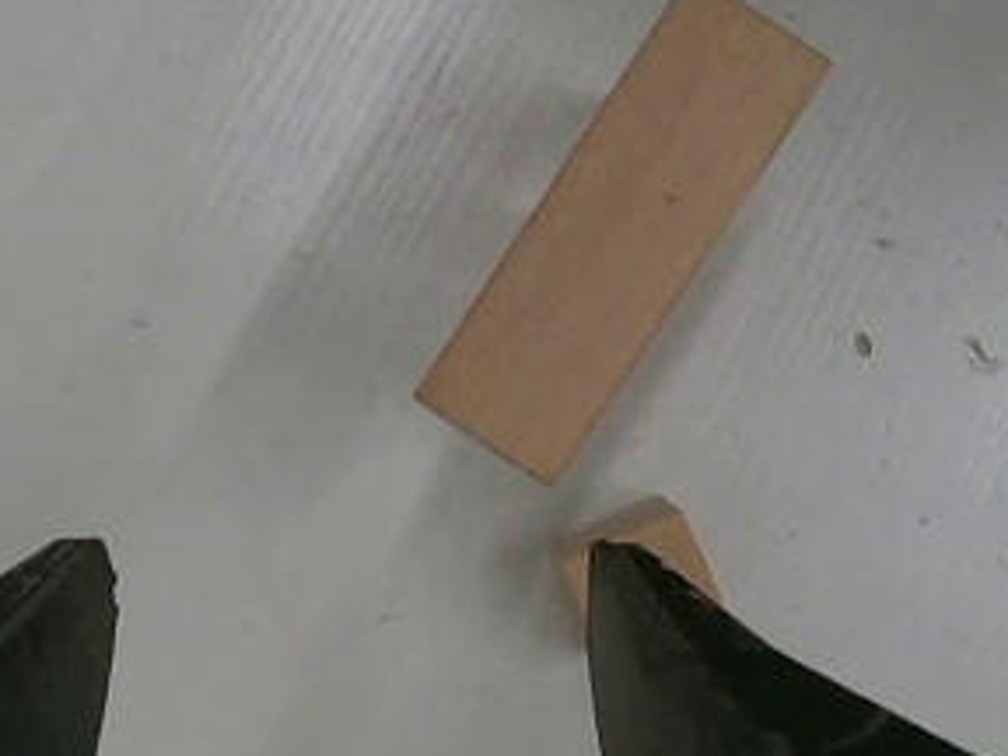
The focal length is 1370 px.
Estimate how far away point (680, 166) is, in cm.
23.7
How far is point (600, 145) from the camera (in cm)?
23.8
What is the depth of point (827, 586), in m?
0.33
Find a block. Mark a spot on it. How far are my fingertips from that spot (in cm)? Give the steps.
Where the fingertips would meet: at (337, 571), depth ≈ 14.9 cm
Block: at (673, 155), depth ≈ 23.7 cm
Forward = object depth − fingertip depth = 23.7 − 14.9 = 8.8 cm
Right of the fingertips ≈ 5.5 cm
Down from the fingertips ≈ -6.2 cm
Straight-line distance = √(forward² + right² + down²) = √(8.8² + 5.5² + (-6.2)²) = 12.1 cm
